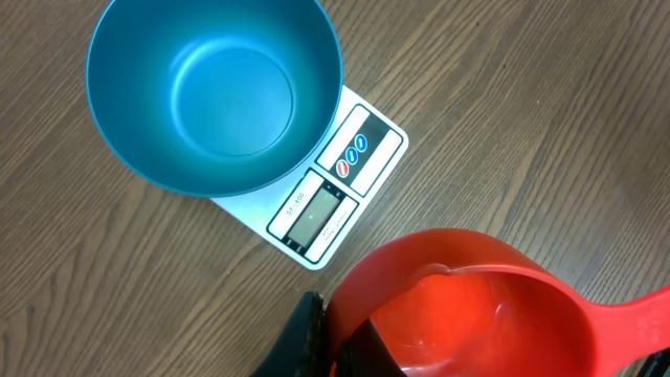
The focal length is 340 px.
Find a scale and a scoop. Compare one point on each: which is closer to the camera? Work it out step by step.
Scale: pixel (304, 211), depth ~ 29.8 cm
Scoop: pixel (475, 314), depth ~ 9.5 cm
Depths: 9.5 < 29.8
Closer to the camera: scoop
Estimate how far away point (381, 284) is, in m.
0.069
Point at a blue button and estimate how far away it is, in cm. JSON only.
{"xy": [361, 141], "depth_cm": 30.7}
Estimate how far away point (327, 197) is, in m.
0.301
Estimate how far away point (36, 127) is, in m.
0.313
